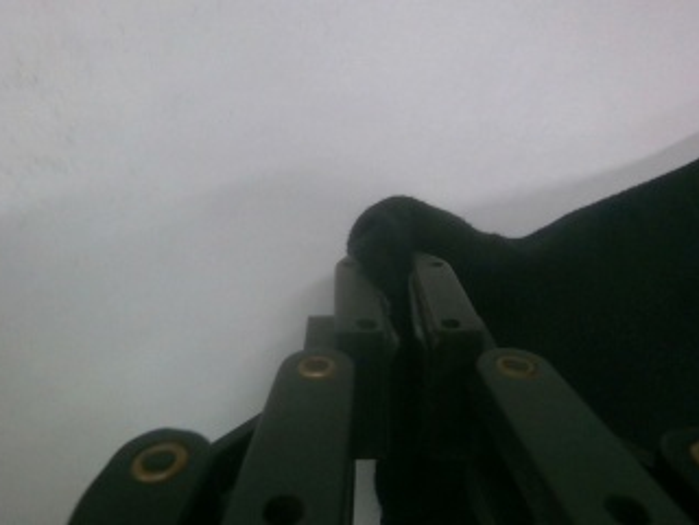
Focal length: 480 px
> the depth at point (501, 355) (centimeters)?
From the viewpoint of this photo, point (501, 355) is 7.6 cm away.
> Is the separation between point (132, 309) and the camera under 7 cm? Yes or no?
no
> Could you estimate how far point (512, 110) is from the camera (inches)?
From the viewpoint of this photo, point (512, 110) is 7.0 in away.
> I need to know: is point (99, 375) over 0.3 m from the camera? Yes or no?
no
